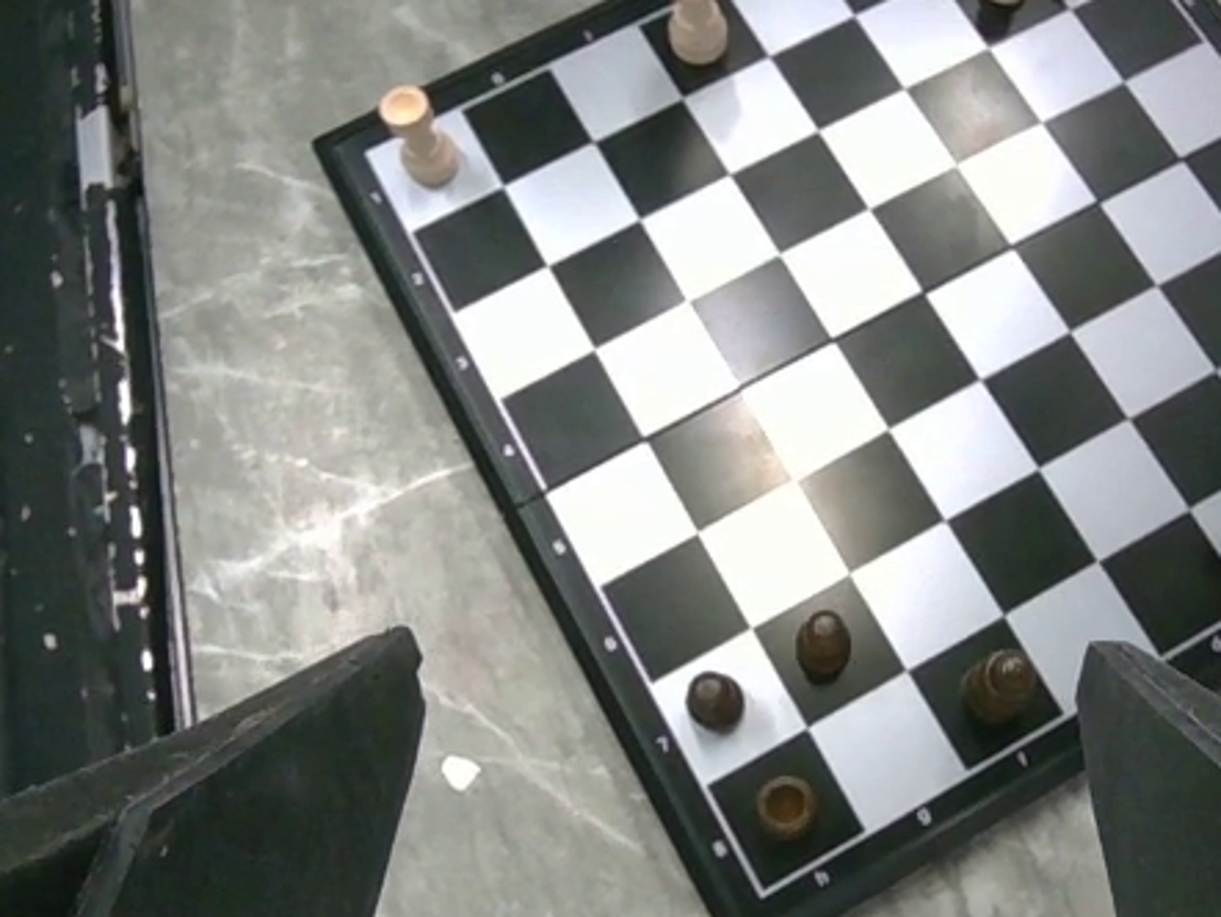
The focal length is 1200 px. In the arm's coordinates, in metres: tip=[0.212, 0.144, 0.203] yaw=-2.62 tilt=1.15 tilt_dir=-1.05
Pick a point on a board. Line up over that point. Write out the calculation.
Board: pixel (893, 305)
Spot straight below the gripper: (769, 778)
Offset right in the picture ≈ 0.036 m
Offset up in the picture ≈ 0.139 m
Picture right, in the arm's axes = (cos(yaw), sin(yaw)) = (cos(-2.62), sin(-2.62)) = (-0.867, -0.498)
Picture up, in the arm's axes = (-sin(yaw), cos(yaw)) = (0.498, -0.867)
Move = offset right * picture right + offset up * picture up = 0.036 * (-0.867, -0.498) + 0.139 * (0.498, -0.867) = (0.038, -0.138) m
New position = tip + move = (0.212, 0.144) + (0.038, -0.138) = (0.250, 0.006) m
Length of the move = sqrt(0.038^2 + (-0.138)^2) = 0.143 m
Lined up before the move (within 0.02 m)? 0.143 >= 0.02, so no
